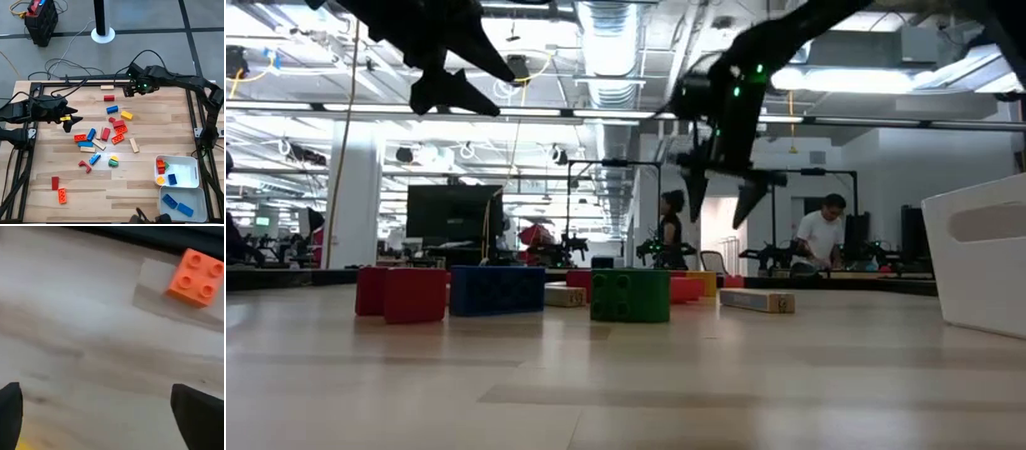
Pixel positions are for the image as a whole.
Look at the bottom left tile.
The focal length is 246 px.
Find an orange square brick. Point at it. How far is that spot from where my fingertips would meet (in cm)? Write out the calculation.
Where the fingertips would meet: pixel (101, 394), depth ~ 10.9 cm
Orange square brick: pixel (198, 275), depth ~ 17.4 cm
Forward = object depth - fingertip depth = 17.4 - 10.9 = 6.5 cm
Right of the fingertips ~ 7.6 cm
Down from the fingertips ~ -7.3 cm
Straight-line distance = sqrt(forward**2 + right**2 + down**2) = sqrt(6.5**2 + 7.6**2 + (-7.3)**2) = 12.4 cm
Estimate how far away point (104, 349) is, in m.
0.205
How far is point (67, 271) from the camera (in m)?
0.204
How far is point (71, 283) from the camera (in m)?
0.204
